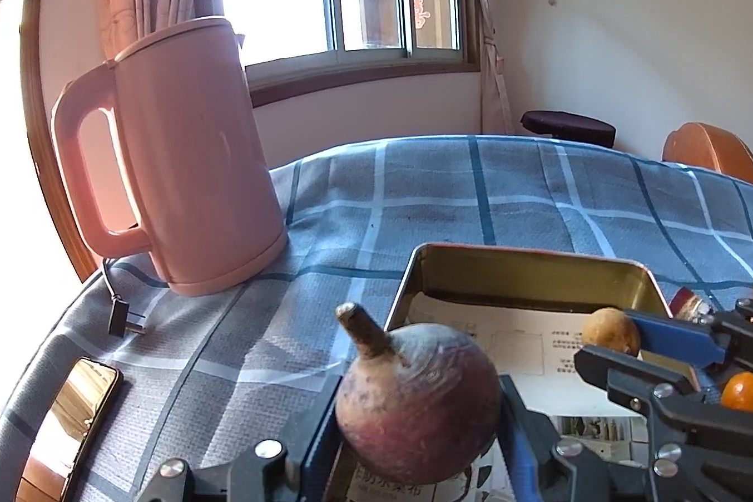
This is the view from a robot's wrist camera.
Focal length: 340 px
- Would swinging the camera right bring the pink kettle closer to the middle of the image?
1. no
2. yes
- 1.
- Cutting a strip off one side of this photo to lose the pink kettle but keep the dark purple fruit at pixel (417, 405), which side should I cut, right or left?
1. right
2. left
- 2.
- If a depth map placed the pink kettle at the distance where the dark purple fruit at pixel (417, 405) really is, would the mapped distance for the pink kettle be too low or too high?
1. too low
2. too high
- 1.
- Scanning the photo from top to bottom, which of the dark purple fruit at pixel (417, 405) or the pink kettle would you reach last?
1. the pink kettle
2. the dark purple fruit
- 2.
